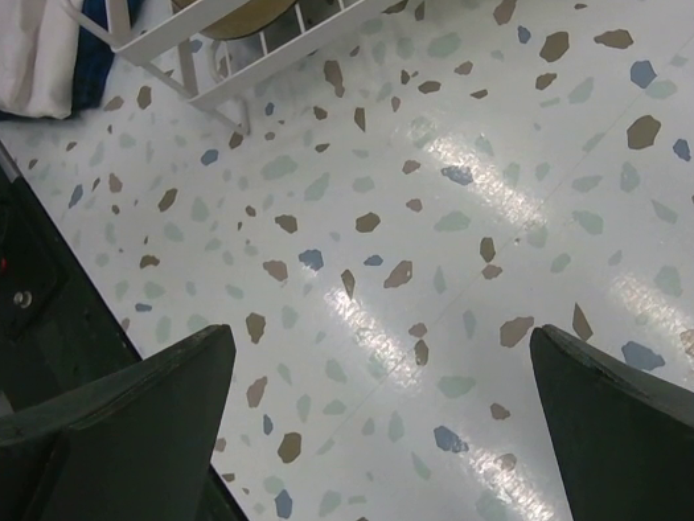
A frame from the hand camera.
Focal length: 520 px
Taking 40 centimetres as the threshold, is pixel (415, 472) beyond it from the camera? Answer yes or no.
No
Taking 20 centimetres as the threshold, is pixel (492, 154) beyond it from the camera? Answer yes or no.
Yes
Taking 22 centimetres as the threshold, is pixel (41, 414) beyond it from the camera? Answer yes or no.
No
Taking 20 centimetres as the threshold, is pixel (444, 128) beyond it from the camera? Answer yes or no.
Yes
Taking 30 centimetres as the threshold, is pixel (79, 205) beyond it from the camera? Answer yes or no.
Yes
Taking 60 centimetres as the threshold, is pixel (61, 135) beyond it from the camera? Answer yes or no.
No
